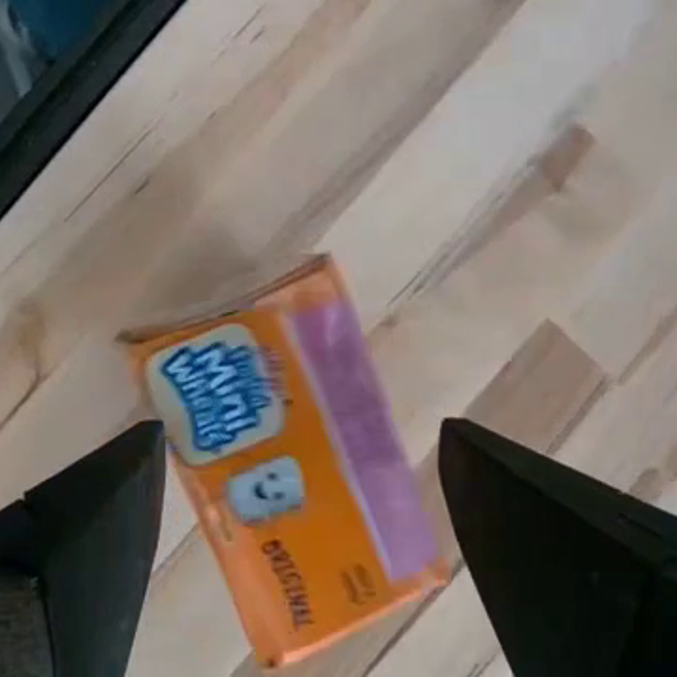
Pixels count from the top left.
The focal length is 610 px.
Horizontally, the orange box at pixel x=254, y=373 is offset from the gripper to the left.
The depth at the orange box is 11.3 centimetres.
